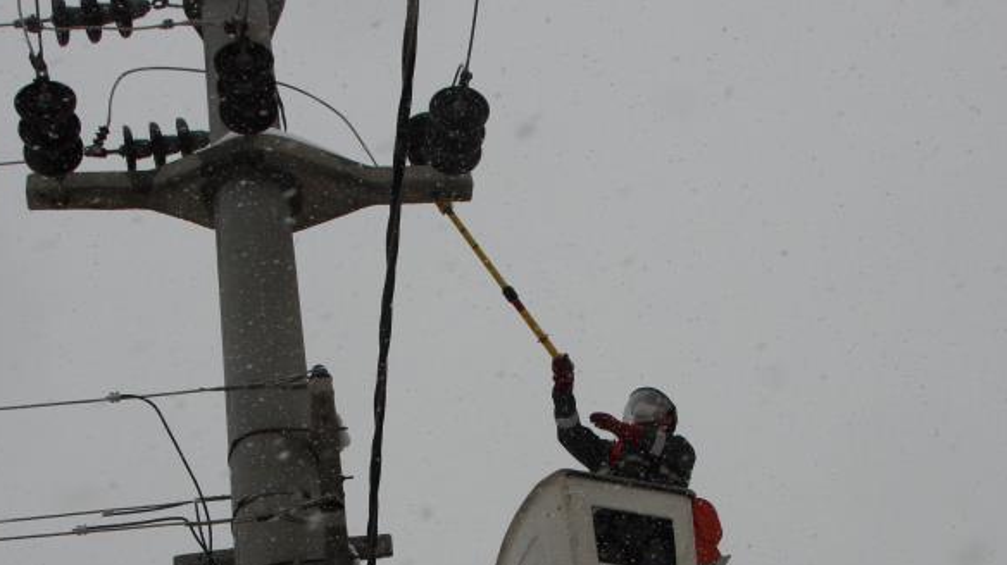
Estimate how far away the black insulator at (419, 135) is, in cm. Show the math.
Edges: (419, 112), (419, 166)
True span ≈ 26.4 cm
Span in the image = 166 - 112 = 54 px
Focal length ≈ 1910 px
Depth = focal length * true span / span in the image = 1910 * 26.4 / 54 = 933.8 cm
